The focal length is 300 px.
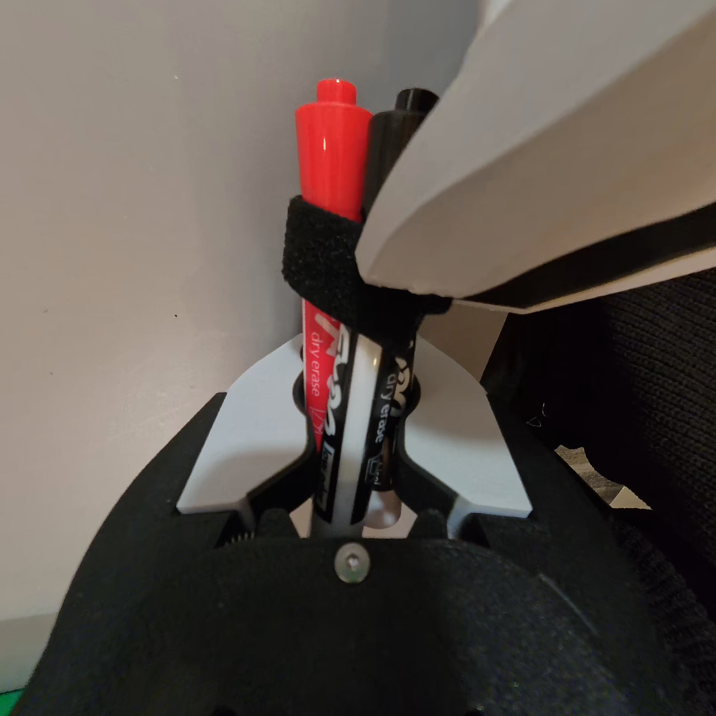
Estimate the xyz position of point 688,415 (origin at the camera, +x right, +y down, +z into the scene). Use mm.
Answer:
(188, 33, 171)

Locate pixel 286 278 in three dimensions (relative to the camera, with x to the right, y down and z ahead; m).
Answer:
(-0.018, -0.020, 0.077)

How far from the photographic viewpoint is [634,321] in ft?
0.622

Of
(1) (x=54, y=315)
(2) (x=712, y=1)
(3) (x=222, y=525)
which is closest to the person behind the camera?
(2) (x=712, y=1)

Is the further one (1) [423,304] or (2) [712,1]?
(1) [423,304]

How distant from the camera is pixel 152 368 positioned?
0.132 m

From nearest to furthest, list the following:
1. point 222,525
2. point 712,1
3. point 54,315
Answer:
1. point 712,1
2. point 222,525
3. point 54,315

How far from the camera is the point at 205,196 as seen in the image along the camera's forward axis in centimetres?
10.8

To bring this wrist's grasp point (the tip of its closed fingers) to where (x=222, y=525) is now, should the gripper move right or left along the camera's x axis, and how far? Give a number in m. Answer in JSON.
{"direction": "left", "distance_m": 0.025}

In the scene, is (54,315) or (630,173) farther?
(54,315)

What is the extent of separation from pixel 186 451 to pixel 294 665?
2.01 inches

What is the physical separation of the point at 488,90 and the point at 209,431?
8.5cm

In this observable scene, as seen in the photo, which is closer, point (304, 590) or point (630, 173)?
point (630, 173)

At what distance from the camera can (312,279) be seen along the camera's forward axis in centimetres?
7.0

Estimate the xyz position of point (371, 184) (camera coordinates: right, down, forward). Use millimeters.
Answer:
(3, -36, 62)

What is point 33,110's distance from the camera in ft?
0.286

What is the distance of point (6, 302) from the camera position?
0.350 ft

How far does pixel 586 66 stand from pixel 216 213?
0.386 ft

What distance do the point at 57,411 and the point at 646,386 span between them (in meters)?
0.311

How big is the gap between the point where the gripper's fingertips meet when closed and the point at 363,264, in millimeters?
90

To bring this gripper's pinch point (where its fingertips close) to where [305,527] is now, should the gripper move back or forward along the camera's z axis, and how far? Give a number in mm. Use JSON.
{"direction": "forward", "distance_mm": 67}

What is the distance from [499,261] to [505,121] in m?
0.016

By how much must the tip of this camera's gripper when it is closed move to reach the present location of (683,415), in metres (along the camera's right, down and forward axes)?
(0.188, 0.042, 0.027)

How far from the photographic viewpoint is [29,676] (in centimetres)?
20.7

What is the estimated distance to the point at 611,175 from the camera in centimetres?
2.7

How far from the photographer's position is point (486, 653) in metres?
0.041
